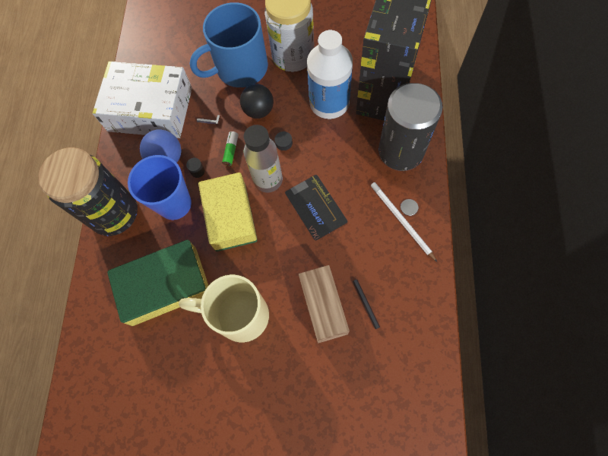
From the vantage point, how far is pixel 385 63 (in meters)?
0.593

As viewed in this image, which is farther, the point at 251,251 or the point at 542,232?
the point at 542,232

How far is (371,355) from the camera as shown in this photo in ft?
1.974

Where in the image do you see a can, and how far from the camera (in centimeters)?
[409, 125], 57.1 centimeters

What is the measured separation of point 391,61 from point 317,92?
118mm

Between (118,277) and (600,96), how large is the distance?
76.2 centimetres

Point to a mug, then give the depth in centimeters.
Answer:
[232,308], 62.5 centimeters

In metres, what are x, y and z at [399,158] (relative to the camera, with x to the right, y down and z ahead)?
(0.130, -0.094, 0.646)

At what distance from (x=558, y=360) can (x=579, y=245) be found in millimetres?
221

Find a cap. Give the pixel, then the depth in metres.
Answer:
[283, 140], 0.695 metres

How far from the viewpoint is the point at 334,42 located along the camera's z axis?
1.964ft

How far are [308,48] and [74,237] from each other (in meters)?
1.093

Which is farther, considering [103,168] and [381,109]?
[381,109]

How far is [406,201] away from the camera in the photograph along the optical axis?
0.666m

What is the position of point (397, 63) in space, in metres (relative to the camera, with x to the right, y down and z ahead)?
(0.116, -0.203, 0.587)

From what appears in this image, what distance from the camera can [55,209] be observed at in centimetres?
150.9

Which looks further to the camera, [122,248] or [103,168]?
[122,248]

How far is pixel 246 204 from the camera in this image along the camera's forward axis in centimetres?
63.7

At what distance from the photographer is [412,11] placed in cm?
57.4

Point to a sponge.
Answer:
[227, 212]

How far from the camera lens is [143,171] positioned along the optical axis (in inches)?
24.63
